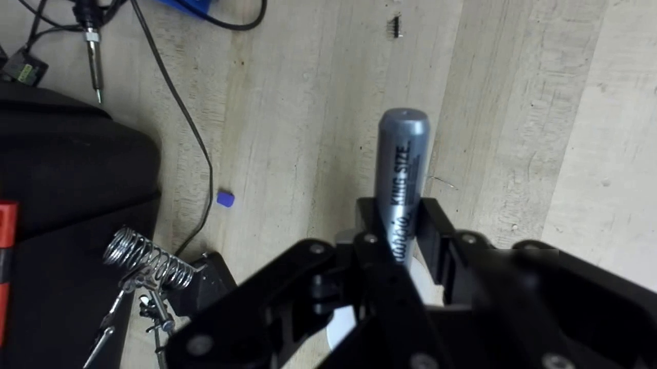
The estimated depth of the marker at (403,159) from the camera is 6 in.
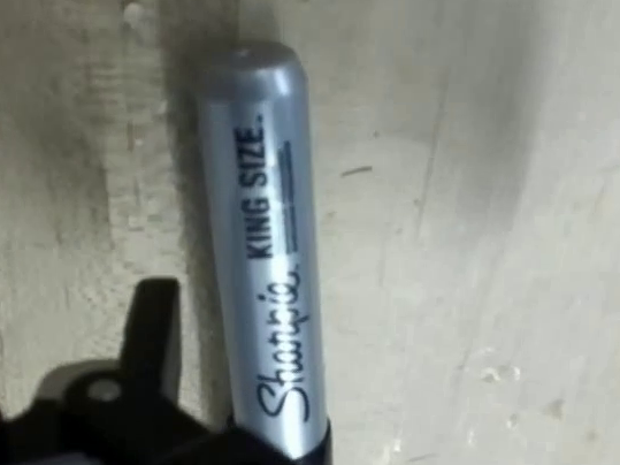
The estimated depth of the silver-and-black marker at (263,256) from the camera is 6 in.
